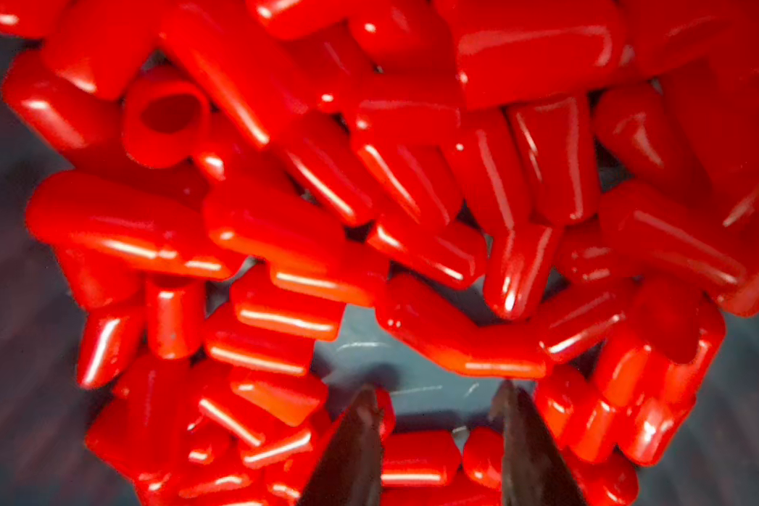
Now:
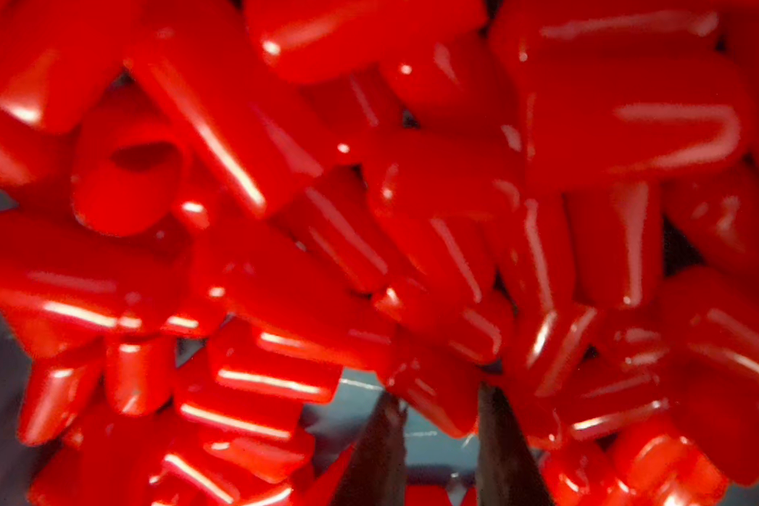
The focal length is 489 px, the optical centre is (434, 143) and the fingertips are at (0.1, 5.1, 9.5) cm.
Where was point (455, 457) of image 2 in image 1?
[459, 403]
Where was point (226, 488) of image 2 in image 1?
[253, 431]
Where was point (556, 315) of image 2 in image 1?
[516, 236]
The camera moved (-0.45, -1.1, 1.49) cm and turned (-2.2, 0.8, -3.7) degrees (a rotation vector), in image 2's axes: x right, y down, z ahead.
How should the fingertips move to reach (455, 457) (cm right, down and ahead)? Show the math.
In image 1: (459, 403)
Lens distortion: small
Corrected for the turn = (459, 403) rotated by (2.2, -0.8, 3.7) degrees = (436, 380)
Parallax in y = 380 - 457 = -77 px
Pixels from centre = 380 - 143 = 237 px
Depth = (focal length × move down - pixels from centre × move ahead) / parallax = (489 × (-1.1) - 237 × 1.49) / (-77) = (-537.9 - 353.13) / (-77) = -891.03 / (-77) = 11.6 cm
Right of the camera ≈ 0.5 cm
Down from the camera ≈ 7.0 cm
From the fingertips = (right, down, depth) - fingertips = (0.5, 7.0, 11.6) - (0.1, 5.1, 9.5) = (0.4, 1.9, 2.1) cm
If I closed now, would that point be between the fingertips? no
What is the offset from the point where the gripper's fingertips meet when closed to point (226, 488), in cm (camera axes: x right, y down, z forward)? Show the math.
In image 1: (253, 431)
Lens distortion: small
Corrected for the turn = (253, 431) rotated by (2.2, -0.8, 3.7) degrees = (232, 396)
Parallax in y = 396 - 488 = -92 px
Pixels from centre = 396 - 143 = 253 px
Depth = (focal length × move down - pixels from centre × move ahead) / parallax = (489 × (-1.1) - 253 × 1.49) / (-92) = (-537.9 - 376.97) / (-92) = -914.87 / (-92) = 9.9 cm
Right of the camera ≈ -4.2 cm
Down from the camera ≈ 6.6 cm
From the fingertips = (right, down, depth) - fingertips = (-4.2, 6.6, 9.9) - (0.1, 5.1, 9.5) = (-4.3, 1.5, 0.4) cm
If I closed now, would that point be between the fingertips? maybe
